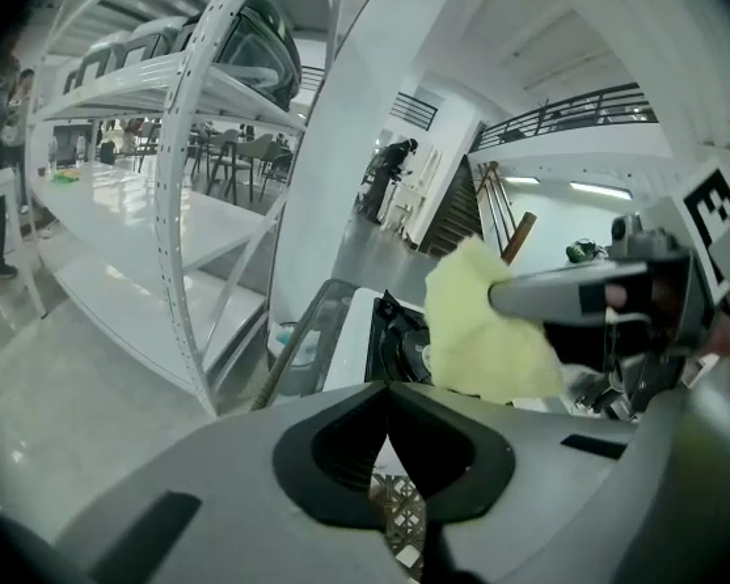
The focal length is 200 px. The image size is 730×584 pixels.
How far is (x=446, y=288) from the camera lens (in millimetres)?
147

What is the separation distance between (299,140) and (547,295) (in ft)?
2.65

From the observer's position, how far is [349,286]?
507mm

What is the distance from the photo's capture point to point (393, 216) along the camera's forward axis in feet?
10.60

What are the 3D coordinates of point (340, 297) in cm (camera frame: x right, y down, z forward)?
(-5.7, 1.4, 45.5)

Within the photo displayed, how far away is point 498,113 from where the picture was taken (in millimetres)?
3406

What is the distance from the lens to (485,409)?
0.220ft

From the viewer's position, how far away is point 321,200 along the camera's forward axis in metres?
0.66

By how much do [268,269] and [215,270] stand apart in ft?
1.23

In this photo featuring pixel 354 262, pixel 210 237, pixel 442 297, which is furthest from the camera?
pixel 354 262

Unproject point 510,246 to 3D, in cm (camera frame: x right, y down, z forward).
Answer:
(233.8, -72.0, 266.6)

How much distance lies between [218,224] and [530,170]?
5.52 m

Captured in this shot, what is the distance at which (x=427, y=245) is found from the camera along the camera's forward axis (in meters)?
2.79

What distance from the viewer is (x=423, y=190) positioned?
292.1 centimetres

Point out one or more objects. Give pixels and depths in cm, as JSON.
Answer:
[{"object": "stove", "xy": [393, 342], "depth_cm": 25.7}, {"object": "cloth", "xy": [485, 331], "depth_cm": 12.9}]

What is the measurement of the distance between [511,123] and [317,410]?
6.43 meters

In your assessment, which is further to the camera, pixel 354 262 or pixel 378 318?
pixel 354 262

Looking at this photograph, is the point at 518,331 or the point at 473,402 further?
the point at 518,331
